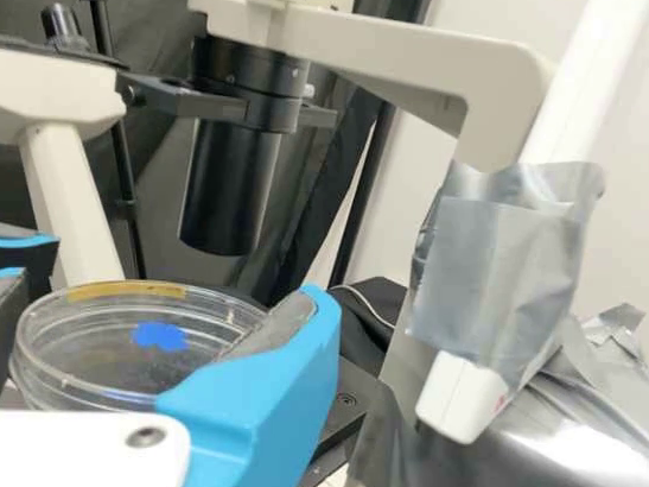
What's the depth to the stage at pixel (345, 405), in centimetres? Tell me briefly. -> Around 31.5cm.
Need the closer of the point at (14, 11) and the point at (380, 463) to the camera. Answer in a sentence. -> That's the point at (380, 463).
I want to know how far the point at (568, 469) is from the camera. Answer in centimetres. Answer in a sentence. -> The point at (568, 469) sits about 16.7cm away.
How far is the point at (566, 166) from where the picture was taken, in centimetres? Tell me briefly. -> Around 16.4cm.
